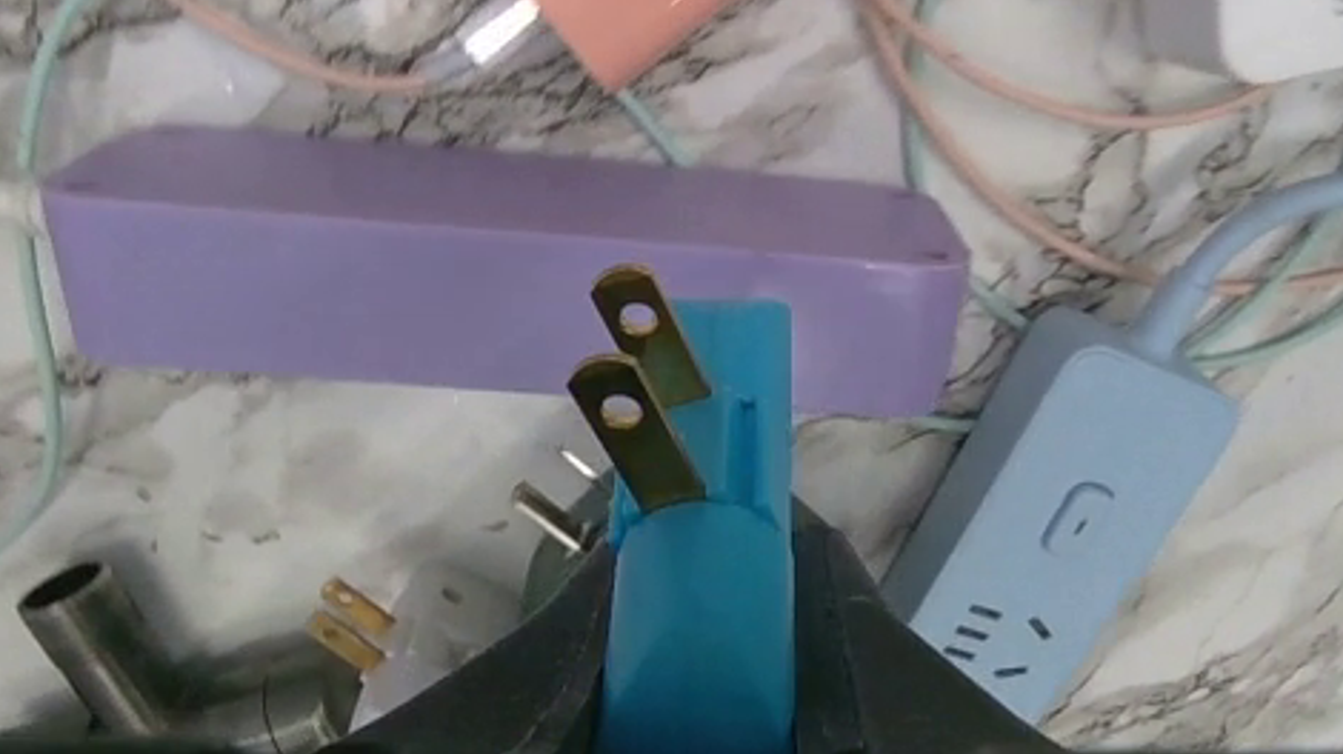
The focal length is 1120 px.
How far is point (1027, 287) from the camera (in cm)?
25.5
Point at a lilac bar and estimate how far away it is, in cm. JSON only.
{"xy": [264, 252], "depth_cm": 18.5}
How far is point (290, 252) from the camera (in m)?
0.186
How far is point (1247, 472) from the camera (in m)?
0.282
